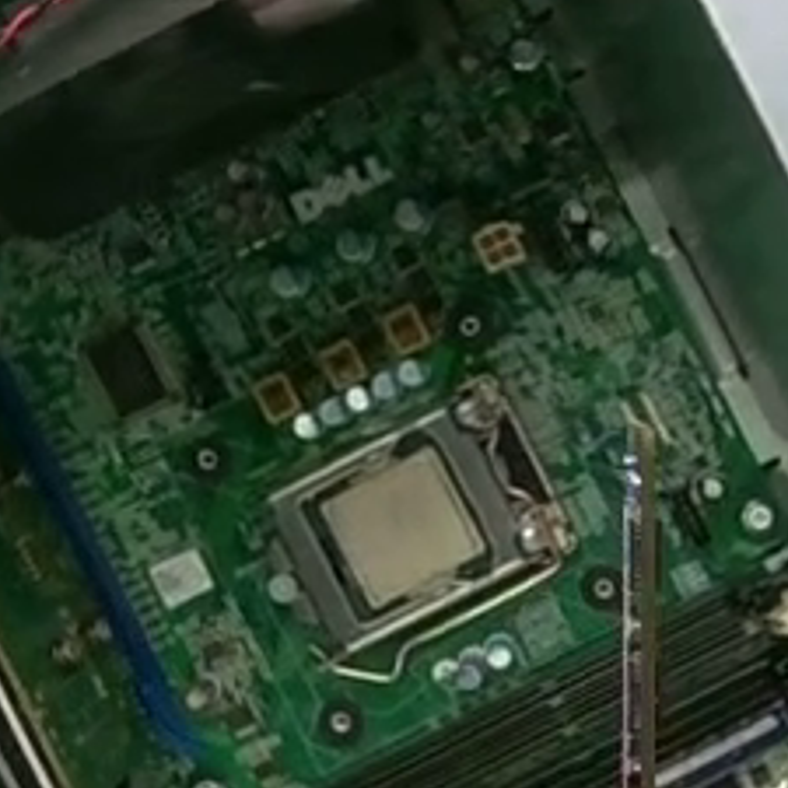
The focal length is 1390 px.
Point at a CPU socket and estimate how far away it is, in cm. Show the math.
Position in the image: (436, 516)
Endpoints: (301, 590), (536, 465)
Apparent size = sqrt((536 - 301)^2 + (590 - 465)^2) = 266 px
Actual size ≈ 6.7 cm
Distance from the camera = focal length * actual size / apparent size = 1390 * 6.7 / 266 = 35.0 cm
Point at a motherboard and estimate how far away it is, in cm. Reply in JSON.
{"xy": [173, 541], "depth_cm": 35.3}
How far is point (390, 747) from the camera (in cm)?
35.4
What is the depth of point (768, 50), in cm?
21.4
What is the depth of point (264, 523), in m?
0.353
